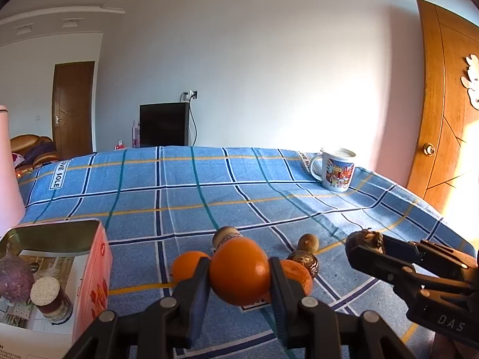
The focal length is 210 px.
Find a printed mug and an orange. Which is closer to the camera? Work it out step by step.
Printed mug: at (338, 161), depth: about 43.6 cm
Orange: at (240, 267), depth: about 10.0 cm
Compare the depths: 10.0 < 43.6
Closer: orange
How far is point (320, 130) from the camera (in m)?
1.122
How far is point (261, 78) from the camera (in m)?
1.208
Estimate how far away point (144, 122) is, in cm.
181.8
